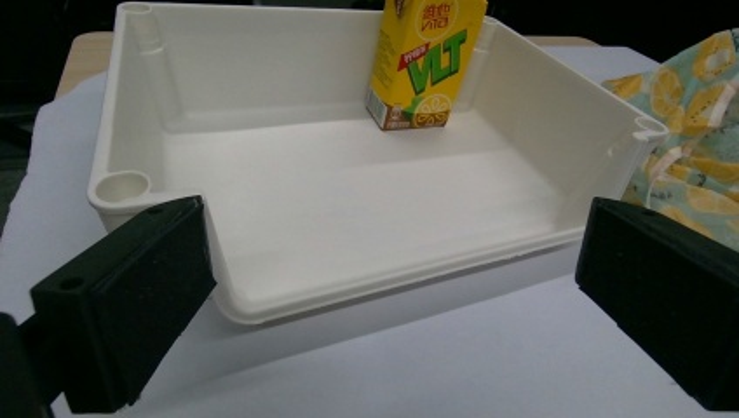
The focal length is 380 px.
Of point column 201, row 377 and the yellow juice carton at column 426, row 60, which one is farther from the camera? yellow juice carton at column 426, row 60
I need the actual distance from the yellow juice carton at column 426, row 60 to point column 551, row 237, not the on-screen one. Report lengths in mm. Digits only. 160
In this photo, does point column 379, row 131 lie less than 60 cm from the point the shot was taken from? Yes
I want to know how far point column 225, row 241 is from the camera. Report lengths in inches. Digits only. 8.5
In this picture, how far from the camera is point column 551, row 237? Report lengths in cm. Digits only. 22.3
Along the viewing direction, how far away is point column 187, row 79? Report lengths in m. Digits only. 0.275
